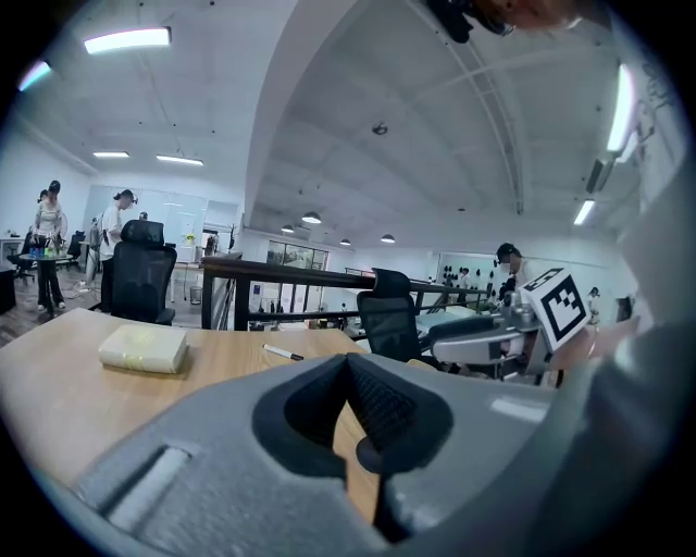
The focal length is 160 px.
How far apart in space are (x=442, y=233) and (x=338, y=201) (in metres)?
3.64

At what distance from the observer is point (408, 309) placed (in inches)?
40.69

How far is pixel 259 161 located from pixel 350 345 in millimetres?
2203

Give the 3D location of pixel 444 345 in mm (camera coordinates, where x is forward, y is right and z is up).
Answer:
(153, 104, -76)

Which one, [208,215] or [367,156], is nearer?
[367,156]

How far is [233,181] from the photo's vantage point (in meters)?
3.14

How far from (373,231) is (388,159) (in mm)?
3446

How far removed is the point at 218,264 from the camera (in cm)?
53.9

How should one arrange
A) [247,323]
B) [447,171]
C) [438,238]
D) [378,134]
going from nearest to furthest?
1. [247,323]
2. [378,134]
3. [447,171]
4. [438,238]

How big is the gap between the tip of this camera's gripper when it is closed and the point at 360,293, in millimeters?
716

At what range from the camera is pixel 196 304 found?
2130mm

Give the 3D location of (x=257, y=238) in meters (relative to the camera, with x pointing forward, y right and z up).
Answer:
(5.488, -3.317, 1.322)

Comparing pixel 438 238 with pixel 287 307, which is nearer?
pixel 438 238

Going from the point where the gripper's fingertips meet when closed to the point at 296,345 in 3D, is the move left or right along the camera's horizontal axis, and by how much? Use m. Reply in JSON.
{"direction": "left", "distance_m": 0.191}

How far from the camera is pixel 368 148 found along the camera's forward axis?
8.895 ft

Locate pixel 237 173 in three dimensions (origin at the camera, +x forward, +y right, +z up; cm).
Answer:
(301.3, -255.3, 235.6)

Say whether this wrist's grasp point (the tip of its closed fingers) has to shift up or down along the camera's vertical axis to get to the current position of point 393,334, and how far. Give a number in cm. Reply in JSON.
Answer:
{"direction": "down", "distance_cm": 28.4}

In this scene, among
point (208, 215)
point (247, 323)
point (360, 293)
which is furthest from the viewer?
point (208, 215)

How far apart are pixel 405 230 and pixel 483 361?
627.2 centimetres

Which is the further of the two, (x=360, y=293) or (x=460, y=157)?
(x=460, y=157)

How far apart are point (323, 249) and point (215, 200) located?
4.28 meters

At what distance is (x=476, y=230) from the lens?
436.9 cm

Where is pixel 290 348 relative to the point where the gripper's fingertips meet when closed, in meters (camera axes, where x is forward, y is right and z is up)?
(0.405, -0.202, -0.200)

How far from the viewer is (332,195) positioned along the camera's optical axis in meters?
4.60

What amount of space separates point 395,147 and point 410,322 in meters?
3.19

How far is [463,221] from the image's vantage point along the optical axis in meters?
4.47

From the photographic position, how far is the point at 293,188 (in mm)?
4313
